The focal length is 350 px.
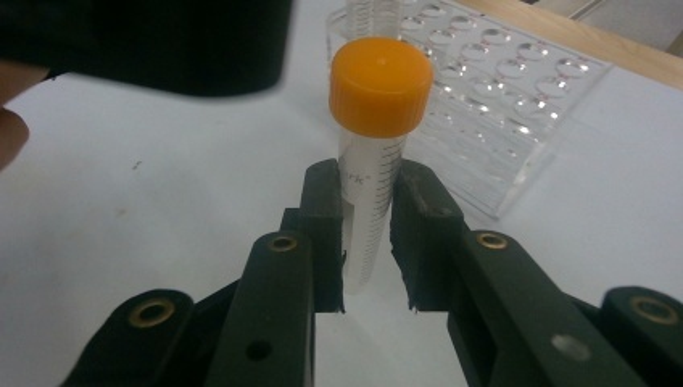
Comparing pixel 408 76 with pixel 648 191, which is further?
pixel 648 191

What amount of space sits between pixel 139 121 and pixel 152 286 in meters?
0.15

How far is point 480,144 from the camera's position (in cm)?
19.7

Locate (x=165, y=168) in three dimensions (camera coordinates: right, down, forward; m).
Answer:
(-0.124, -0.018, 0.247)

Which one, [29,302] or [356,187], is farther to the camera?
[29,302]

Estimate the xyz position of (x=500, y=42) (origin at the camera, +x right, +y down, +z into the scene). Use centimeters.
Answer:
(9.8, -9.3, 21.3)

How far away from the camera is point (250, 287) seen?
0.06m

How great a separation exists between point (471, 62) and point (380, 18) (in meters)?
0.06

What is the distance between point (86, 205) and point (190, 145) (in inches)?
3.05

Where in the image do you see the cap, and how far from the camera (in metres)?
[379, 83], 0.061 metres

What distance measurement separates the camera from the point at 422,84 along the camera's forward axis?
6.4 centimetres

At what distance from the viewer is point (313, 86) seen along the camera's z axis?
0.994 ft

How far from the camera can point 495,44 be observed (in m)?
0.21

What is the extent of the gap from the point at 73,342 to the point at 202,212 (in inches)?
3.65

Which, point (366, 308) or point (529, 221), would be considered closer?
point (366, 308)

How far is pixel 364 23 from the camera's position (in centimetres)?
21.7

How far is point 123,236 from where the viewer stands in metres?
0.21

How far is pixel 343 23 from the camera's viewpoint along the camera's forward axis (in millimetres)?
225
